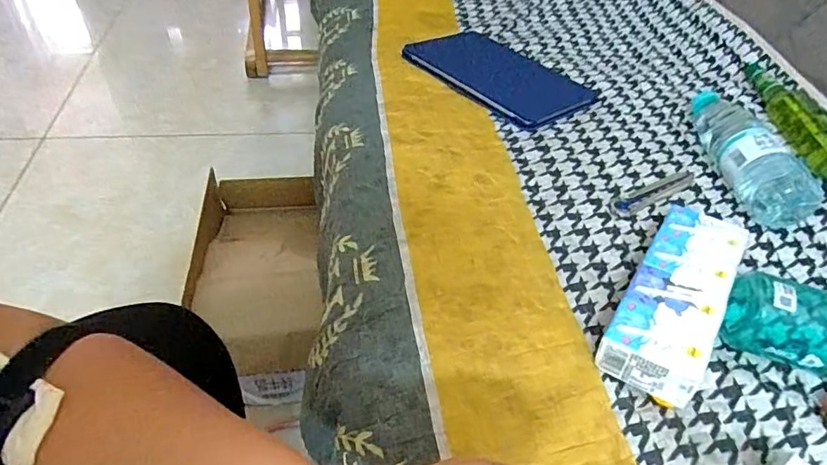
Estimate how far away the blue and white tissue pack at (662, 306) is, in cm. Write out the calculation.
Edge pixels: (722, 219), (637, 388)
Real size: about 16.7 cm
Size in pixels = sqrt((722 - 637)^2 + (388 - 219)^2) = 189 px
Focal length: about 520 px
Distance = focal length * real size / size in pixels = 520 * 16.7 / 189 = 45.9 cm
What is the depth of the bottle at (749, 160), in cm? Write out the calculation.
Edge pixels: (693, 97), (804, 219)
Real size: about 19.6 cm
Size in pixels = sqrt((804 - 693)^2 + (219 - 97)^2) = 165 px
Distance = focal length * real size / size in pixels = 520 * 19.6 / 165 = 61.8 cm
